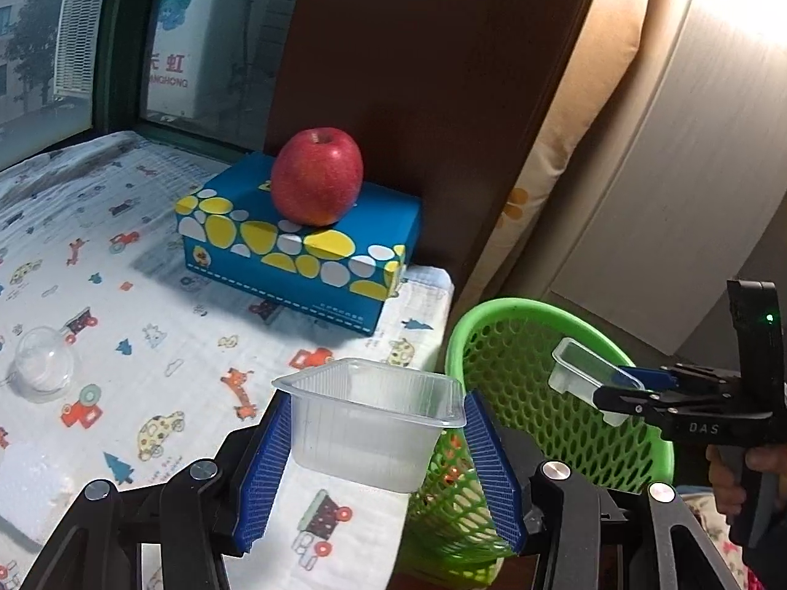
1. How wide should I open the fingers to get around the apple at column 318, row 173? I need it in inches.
Approx. 3.1 inches
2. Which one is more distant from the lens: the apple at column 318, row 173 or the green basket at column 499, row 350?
The green basket
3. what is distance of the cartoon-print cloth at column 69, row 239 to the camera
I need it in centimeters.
Approx. 35.1 centimeters
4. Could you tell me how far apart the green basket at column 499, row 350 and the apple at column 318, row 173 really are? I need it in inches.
Approx. 11.1 inches
